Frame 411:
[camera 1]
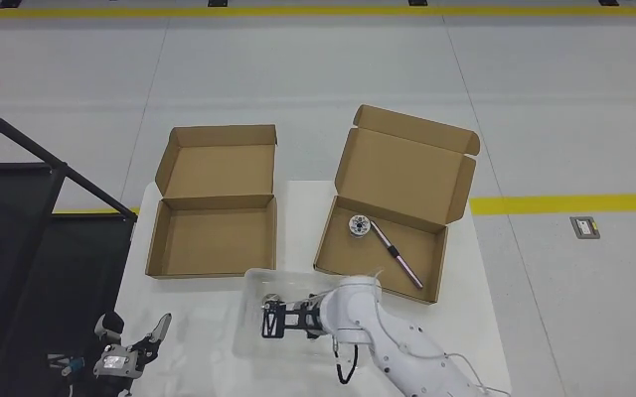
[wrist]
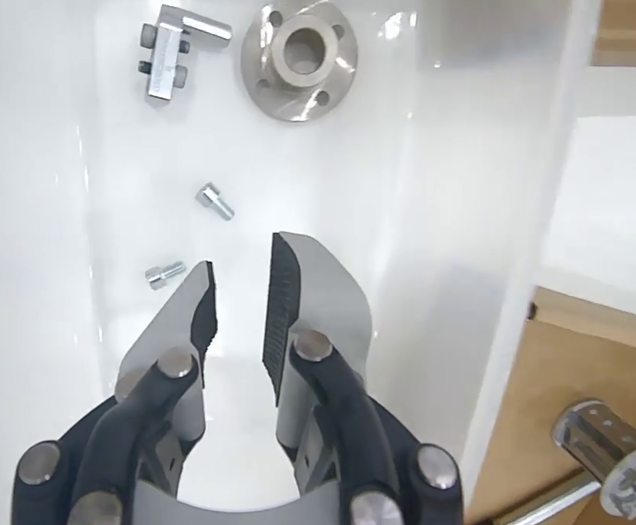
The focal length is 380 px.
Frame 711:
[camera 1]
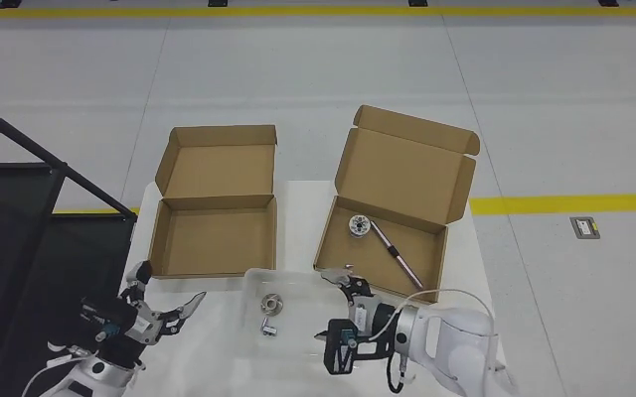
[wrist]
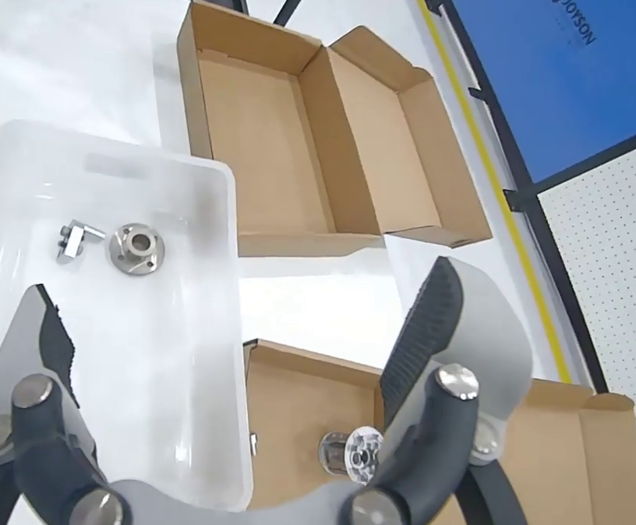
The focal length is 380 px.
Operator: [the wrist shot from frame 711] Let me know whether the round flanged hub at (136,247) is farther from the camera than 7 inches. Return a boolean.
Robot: True
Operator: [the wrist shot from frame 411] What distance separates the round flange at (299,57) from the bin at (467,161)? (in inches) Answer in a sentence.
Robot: My estimate is 4 inches.
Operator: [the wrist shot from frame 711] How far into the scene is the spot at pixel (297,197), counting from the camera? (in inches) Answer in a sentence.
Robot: I'd estimate 20 inches.
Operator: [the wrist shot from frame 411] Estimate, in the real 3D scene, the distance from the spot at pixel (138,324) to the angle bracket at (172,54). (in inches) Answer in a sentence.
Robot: I'd say 6 inches.
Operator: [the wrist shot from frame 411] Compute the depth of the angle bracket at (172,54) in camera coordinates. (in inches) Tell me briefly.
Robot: 6 inches, roughly.
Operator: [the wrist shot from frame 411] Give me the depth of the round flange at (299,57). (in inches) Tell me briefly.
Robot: Roughly 7 inches.
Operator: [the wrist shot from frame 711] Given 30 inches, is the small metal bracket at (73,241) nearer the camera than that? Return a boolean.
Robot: True
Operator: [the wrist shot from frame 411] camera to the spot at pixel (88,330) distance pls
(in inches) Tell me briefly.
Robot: Around 8 inches.
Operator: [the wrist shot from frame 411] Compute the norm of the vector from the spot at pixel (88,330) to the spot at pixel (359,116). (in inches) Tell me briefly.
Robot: approx 8 inches
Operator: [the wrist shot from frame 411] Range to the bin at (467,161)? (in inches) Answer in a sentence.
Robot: The camera is 9 inches from the bin at (467,161).
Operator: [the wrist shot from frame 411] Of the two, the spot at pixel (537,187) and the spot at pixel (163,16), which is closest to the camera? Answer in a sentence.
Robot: The nearer one is the spot at pixel (163,16).
